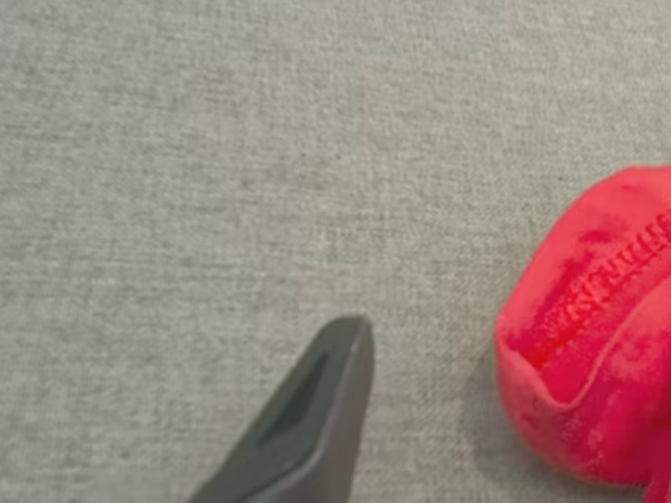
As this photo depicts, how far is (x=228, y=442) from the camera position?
0.116 meters

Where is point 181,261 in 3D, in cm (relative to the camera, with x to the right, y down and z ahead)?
(-2.4, 0.2, 13.5)

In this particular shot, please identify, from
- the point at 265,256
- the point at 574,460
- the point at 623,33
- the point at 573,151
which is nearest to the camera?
the point at 574,460

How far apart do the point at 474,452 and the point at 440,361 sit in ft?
0.054

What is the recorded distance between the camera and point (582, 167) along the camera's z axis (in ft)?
0.526

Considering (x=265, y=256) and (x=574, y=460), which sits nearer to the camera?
(x=574, y=460)

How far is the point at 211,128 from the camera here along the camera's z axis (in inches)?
6.13

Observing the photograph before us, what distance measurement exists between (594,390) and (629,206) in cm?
4.2

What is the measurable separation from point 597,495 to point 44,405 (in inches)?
3.18

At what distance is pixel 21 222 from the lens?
0.451 ft

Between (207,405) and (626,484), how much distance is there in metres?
0.064

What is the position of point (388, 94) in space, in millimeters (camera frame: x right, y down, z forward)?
(12, -33, 168)

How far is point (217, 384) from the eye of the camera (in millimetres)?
122

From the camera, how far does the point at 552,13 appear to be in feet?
0.649

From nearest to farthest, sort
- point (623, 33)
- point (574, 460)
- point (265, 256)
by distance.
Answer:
point (574, 460), point (265, 256), point (623, 33)

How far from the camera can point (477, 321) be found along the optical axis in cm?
13.3

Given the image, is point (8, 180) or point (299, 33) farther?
point (299, 33)

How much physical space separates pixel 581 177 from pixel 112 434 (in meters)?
0.100

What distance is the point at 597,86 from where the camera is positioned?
18.0 cm

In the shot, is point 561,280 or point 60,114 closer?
point 561,280

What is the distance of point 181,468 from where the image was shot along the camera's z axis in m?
0.113

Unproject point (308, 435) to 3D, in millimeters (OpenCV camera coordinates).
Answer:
(-3, 19, 85)

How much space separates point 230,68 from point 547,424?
0.327ft
